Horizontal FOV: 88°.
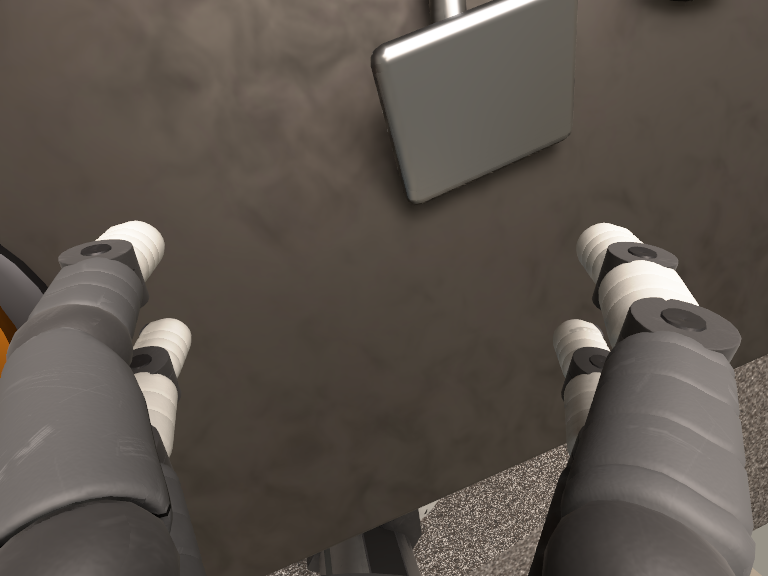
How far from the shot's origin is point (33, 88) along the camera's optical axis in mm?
327

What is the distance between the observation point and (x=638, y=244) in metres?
0.107

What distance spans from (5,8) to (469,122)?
389 millimetres

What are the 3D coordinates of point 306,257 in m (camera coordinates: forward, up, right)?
(0.411, 0.032, -0.081)

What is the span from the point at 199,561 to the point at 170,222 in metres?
0.360

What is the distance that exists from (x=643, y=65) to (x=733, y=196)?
8.83 inches

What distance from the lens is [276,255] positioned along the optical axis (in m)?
0.404

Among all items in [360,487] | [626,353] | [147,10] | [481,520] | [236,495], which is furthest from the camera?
[481,520]

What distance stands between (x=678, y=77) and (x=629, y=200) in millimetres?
146

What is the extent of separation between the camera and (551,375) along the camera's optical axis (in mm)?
521

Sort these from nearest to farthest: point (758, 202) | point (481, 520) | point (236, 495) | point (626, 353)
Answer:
point (626, 353)
point (236, 495)
point (758, 202)
point (481, 520)

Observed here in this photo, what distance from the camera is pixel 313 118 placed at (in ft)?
1.249

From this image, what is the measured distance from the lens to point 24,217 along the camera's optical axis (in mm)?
347

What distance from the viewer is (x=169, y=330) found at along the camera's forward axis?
0.444 feet

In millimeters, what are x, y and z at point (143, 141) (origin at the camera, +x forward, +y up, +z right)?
(354, 132, -216)

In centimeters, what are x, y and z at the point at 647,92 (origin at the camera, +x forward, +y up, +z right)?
(45.4, 22.5, 30.4)

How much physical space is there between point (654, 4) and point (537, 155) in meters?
0.203

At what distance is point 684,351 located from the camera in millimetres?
65

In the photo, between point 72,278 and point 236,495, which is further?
point 236,495

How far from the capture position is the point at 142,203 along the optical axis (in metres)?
0.365

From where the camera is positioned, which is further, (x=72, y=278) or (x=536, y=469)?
(x=536, y=469)

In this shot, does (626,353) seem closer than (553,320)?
Yes

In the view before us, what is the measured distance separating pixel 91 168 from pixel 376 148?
10.23 inches
